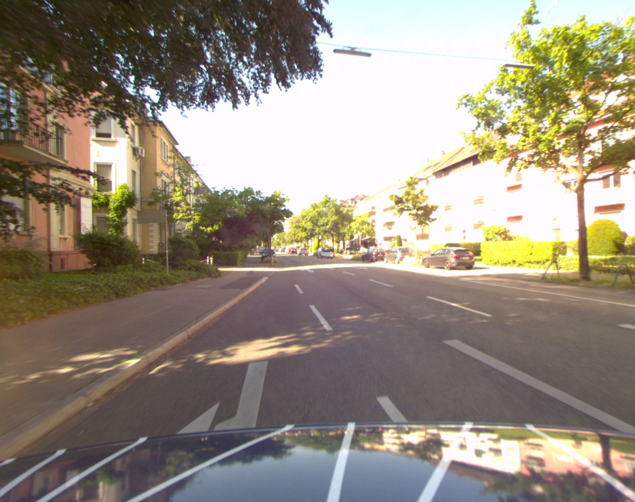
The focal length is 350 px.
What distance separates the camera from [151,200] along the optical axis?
2972cm

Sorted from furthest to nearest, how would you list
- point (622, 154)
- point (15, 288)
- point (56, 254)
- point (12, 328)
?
point (56, 254) > point (622, 154) > point (15, 288) > point (12, 328)

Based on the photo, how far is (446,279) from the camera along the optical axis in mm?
15546

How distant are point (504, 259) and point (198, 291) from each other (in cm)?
1923

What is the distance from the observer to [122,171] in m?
26.3

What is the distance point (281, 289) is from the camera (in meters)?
14.6

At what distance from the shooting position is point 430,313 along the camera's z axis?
314 inches

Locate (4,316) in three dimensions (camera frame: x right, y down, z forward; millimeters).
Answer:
(-5940, 1243, 7349)

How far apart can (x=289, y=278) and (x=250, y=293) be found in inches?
253

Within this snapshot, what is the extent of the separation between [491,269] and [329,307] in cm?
1555

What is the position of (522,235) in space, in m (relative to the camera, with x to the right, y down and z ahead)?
(17.67, -1.36, 27.95)

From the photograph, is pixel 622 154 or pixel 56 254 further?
pixel 56 254

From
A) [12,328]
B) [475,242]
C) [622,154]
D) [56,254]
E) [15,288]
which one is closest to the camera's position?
[12,328]

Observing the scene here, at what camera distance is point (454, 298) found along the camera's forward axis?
9833 mm

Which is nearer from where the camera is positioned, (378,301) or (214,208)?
(378,301)

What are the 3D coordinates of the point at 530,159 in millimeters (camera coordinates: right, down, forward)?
(9562, -4069, 14514)

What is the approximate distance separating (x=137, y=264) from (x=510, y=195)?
1259 inches

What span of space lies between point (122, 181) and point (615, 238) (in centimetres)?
3357

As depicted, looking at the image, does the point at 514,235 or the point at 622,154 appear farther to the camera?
the point at 514,235

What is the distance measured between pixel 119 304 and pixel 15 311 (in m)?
2.94

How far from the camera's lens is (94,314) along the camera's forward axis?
9.09 metres

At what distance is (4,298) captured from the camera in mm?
8618

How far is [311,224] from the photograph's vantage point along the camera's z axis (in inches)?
2376
